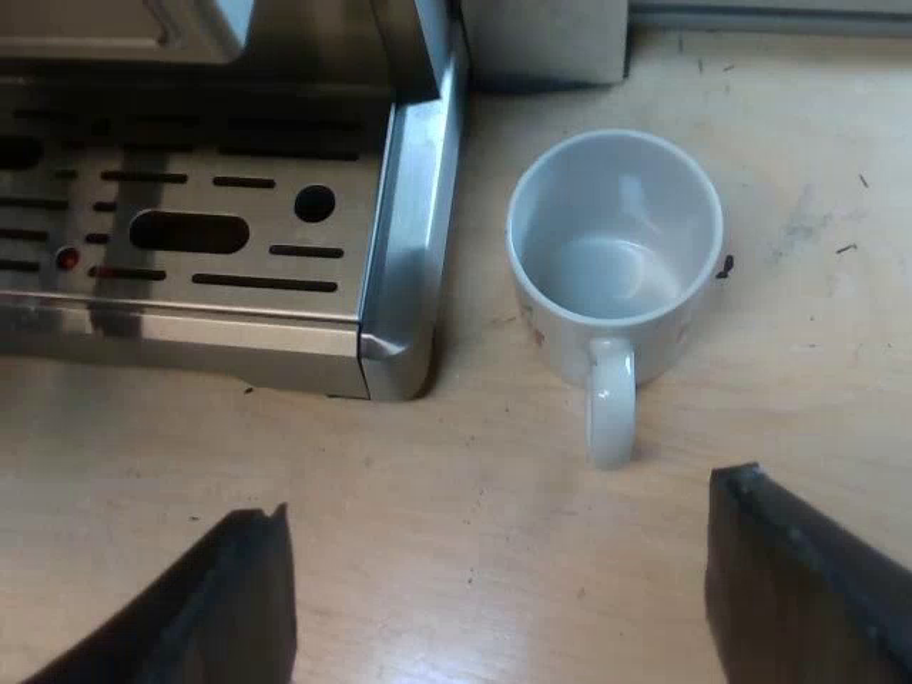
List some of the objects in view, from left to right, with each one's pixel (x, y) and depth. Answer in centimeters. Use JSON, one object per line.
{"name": "silver espresso machine", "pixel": [254, 191], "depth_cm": 39.7}
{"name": "white ceramic mug", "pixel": [614, 238], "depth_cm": 41.9}

